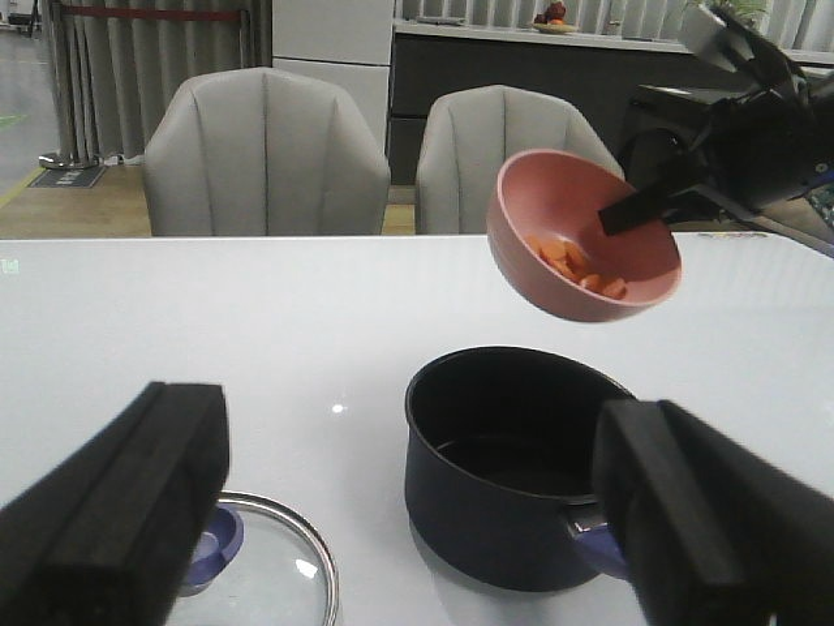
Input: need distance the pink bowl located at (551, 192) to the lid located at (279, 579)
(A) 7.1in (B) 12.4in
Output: B
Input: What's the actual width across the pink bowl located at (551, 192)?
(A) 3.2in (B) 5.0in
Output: B
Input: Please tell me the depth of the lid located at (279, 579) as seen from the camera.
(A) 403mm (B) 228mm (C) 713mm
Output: A
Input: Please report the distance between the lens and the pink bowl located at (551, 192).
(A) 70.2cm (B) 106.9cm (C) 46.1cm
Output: C
